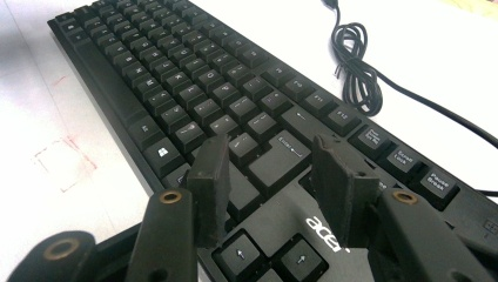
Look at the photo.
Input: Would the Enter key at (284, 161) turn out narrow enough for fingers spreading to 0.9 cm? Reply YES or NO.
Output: NO
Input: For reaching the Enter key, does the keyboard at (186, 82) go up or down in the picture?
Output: Down
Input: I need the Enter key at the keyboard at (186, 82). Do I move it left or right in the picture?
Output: Left
